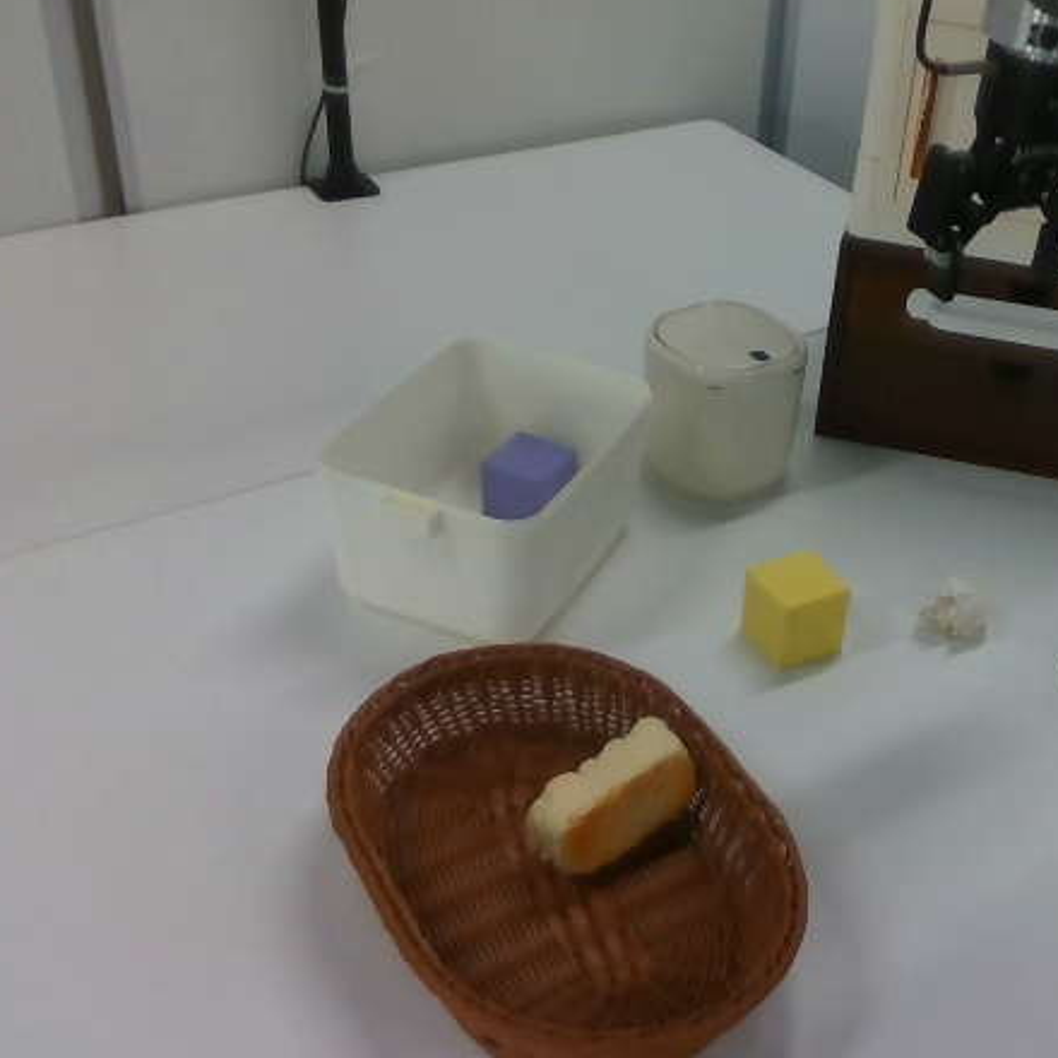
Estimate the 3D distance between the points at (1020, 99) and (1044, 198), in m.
0.09
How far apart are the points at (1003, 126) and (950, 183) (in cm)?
4.8
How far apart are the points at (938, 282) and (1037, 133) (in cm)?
11.6
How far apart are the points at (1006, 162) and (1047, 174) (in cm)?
3.3
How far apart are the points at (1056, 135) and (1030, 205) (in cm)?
6.7
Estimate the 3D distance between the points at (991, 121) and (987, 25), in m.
0.06
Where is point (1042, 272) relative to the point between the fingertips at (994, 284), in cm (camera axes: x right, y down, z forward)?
3.7, -1.1, 1.9
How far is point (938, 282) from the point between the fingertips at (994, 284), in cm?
5.7
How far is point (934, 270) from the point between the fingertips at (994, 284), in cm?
6.0
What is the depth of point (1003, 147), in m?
0.93
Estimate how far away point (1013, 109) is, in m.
0.90
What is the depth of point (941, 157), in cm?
91.9
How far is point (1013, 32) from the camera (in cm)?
87.7
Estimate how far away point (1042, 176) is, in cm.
95.4
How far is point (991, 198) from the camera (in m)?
0.94
